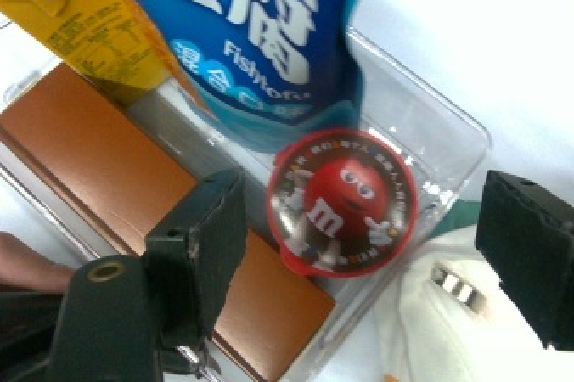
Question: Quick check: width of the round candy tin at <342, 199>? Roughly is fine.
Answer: ~6cm

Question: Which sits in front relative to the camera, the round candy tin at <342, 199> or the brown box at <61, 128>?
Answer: The round candy tin

